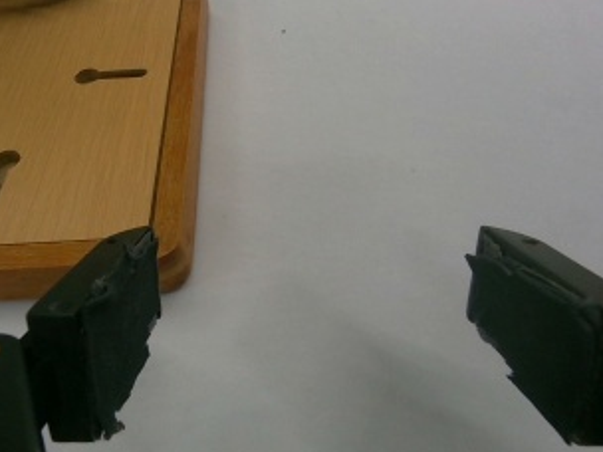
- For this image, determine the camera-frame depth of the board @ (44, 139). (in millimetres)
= 144
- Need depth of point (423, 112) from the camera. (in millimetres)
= 186
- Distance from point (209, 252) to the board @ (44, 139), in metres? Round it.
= 0.07
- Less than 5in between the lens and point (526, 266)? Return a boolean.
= True
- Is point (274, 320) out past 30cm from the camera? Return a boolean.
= False
